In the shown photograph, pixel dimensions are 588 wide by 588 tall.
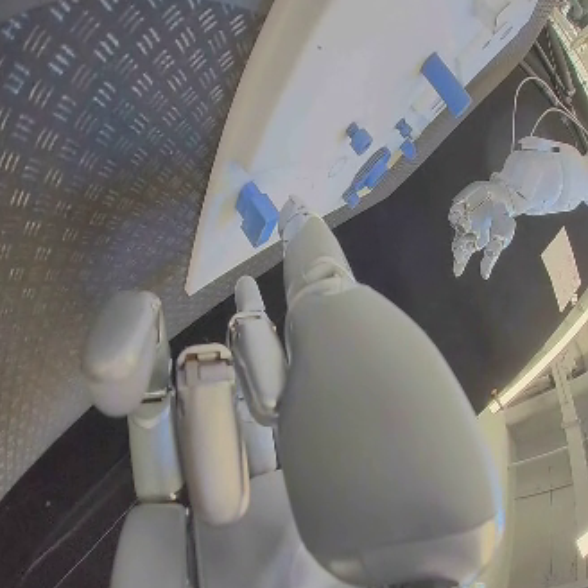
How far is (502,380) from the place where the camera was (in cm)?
95.1

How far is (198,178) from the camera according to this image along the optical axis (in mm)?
111

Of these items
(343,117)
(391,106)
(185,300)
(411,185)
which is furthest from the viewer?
(411,185)

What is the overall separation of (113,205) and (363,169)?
0.276 metres

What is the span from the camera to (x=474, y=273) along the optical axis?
92.0 centimetres

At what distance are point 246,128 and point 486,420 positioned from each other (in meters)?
2.939

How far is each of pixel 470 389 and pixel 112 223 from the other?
4.682 ft

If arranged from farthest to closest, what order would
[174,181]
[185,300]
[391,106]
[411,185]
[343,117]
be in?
[411,185] > [185,300] > [391,106] > [343,117] > [174,181]

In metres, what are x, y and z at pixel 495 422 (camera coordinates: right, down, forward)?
(2.257, 1.123, 1.948)

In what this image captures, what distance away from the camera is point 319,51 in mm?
73

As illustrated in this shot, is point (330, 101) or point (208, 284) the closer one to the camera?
point (330, 101)

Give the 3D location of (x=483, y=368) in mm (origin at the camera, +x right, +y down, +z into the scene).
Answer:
(970, 292, 976)

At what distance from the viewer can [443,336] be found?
1.009m

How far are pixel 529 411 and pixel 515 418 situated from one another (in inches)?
7.97

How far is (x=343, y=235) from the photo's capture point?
3.435 feet

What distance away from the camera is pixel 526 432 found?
1.841 metres

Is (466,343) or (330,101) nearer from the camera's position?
(330,101)

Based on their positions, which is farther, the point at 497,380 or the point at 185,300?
the point at 497,380

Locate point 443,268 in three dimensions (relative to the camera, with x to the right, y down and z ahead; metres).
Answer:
(0.671, -0.106, 0.959)

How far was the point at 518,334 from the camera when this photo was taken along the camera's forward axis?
34.90 inches

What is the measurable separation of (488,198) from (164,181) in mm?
424

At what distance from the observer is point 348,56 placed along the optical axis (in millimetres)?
84

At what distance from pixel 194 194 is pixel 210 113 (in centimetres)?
3.9
